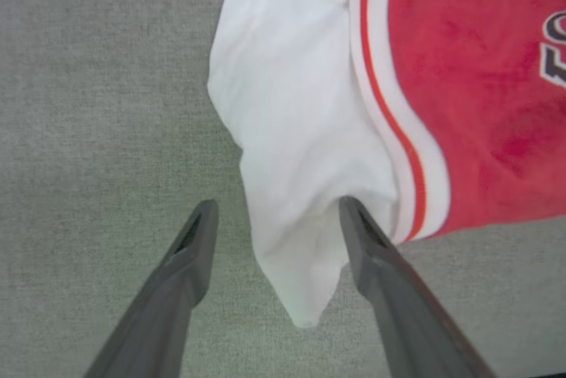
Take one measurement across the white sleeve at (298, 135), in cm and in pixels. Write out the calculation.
Physical span: about 5.7 cm
Endpoints: (242, 150), (369, 118)
Apparent span = sqrt((369 - 242)^2 + (150 - 118)^2) = 131 px
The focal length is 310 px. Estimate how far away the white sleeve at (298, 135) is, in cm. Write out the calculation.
Distance from the camera = focal length * physical span / apparent span = 310 * 5.7 / 131 = 13.5 cm
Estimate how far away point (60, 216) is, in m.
0.142
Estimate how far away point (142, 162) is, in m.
0.142
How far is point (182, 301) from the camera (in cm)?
7.2
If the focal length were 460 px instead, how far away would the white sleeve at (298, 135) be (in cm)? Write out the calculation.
Distance from the camera = focal length * physical span / apparent span = 460 * 5.7 / 131 = 20.0 cm
